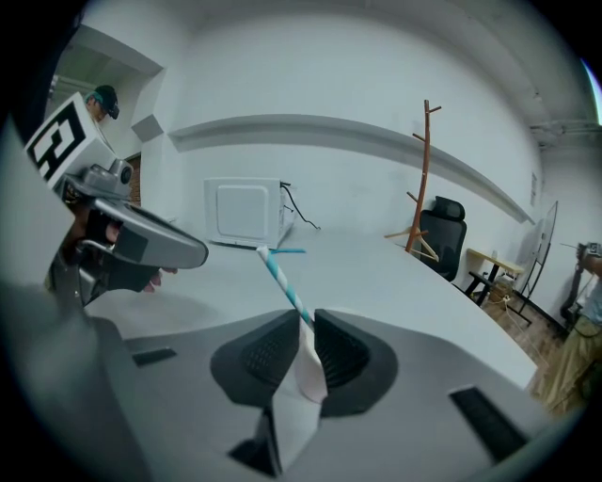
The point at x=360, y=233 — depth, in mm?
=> 1008 millimetres
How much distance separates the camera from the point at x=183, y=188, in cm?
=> 101.5 centimetres
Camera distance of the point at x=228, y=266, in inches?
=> 14.9 inches
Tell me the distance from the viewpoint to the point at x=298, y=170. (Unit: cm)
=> 95.3 centimetres
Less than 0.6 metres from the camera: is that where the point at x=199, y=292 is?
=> yes
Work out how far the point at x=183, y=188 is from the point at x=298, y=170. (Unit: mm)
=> 1054 millimetres
